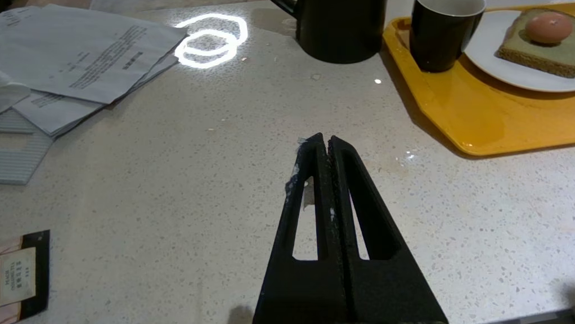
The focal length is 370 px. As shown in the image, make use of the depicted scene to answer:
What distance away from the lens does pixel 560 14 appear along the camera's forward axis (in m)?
0.509

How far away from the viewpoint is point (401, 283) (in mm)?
80

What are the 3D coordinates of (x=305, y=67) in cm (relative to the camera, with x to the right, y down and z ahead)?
(2.7, -14.3, 54.3)

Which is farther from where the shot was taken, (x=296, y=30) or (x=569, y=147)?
(x=296, y=30)

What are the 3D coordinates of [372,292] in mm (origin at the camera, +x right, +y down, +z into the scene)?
(18, 28, 78)

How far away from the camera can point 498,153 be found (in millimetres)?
426

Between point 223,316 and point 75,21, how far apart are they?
587mm

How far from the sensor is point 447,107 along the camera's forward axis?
1.579 ft

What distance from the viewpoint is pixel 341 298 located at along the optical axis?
3.07 inches

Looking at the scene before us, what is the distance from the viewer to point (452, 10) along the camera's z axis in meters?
0.503

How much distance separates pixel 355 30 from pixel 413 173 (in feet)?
0.732

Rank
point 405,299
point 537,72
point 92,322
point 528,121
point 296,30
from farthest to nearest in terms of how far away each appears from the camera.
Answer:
point 296,30, point 537,72, point 528,121, point 92,322, point 405,299

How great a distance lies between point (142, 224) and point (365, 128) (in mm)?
287

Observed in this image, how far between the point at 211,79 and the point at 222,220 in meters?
0.236

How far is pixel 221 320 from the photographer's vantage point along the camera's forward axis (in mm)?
322

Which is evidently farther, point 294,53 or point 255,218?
point 294,53

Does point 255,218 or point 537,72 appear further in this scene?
point 537,72

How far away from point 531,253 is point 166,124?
0.443 meters

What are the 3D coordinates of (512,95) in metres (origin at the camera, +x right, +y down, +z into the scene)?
(0.312, -0.092, 0.493)

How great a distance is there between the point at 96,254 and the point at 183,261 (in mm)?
90

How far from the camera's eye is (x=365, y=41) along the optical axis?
1.717ft

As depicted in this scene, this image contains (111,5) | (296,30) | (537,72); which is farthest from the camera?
(111,5)

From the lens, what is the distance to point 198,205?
39.5 centimetres
